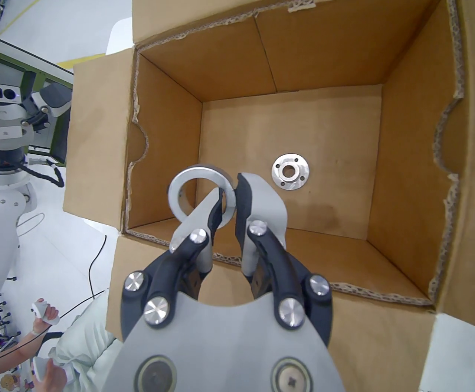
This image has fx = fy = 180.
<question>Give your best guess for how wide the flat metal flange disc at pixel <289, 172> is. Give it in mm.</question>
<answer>Looks like 59 mm.</answer>
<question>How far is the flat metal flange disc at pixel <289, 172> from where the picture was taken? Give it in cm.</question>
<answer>About 28.1 cm.</answer>
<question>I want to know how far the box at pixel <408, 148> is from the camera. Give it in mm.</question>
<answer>Looks like 157 mm.</answer>
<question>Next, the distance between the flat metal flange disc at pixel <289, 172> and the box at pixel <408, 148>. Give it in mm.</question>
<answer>Roughly 148 mm.</answer>
